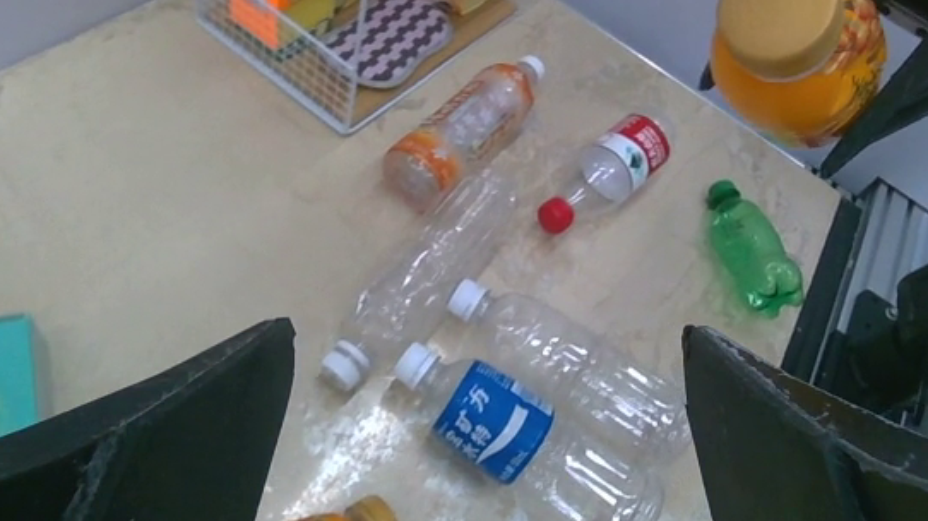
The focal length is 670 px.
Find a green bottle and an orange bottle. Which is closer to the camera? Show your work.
Green bottle: at (743, 237), depth ≈ 65.0 cm
Orange bottle: at (797, 43), depth ≈ 22.1 cm
Compare the depths: 22.1 < 65.0
Answer: orange bottle
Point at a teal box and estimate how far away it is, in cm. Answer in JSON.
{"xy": [2, 348], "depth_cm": 39.8}
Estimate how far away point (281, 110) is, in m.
0.624
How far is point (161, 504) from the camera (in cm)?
9.2
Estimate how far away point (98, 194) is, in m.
0.524
